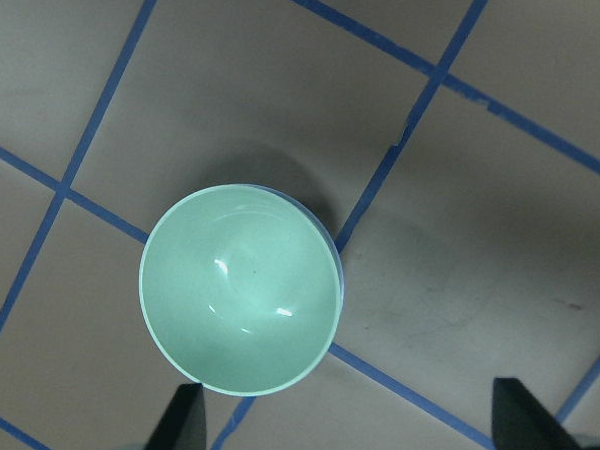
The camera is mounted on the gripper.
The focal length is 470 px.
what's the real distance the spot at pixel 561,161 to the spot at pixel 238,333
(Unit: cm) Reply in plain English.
The 3D distance between the spot at pixel 561,161 and the spot at pixel 238,333 comes to 30 cm.
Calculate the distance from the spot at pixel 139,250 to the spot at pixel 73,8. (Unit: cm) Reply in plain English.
The actual distance between the spot at pixel 139,250 and the spot at pixel 73,8 is close to 22 cm.
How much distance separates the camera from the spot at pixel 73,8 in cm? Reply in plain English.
The spot at pixel 73,8 sits 41 cm from the camera.
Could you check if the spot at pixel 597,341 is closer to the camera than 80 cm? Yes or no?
yes
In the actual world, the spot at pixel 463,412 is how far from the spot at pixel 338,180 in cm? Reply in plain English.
distance from the spot at pixel 463,412 to the spot at pixel 338,180 is roughly 23 cm
